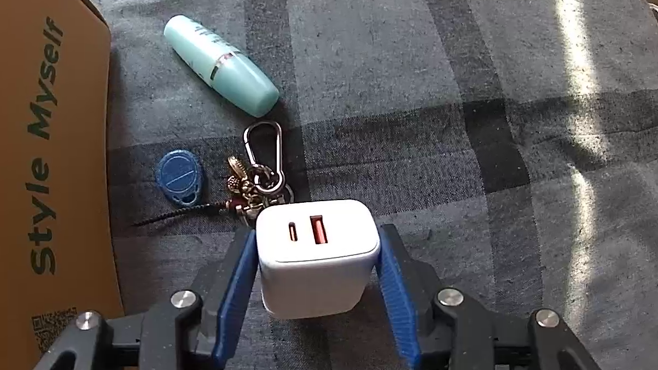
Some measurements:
> With the gripper opened to 7 centimetres, will the small white charger fit between the fingers?
Yes.
> I'm about to grab the pale teal tube. How wide is it? Tell me briefly.
Edge to edge, the pale teal tube spans 2.5 centimetres.
> Is the small white charger nearer to the camera than the blue key fob, or the other way round? Use a full sentence.
Looking at the blue key fob and the small white charger, the camera sits closer to the small white charger.
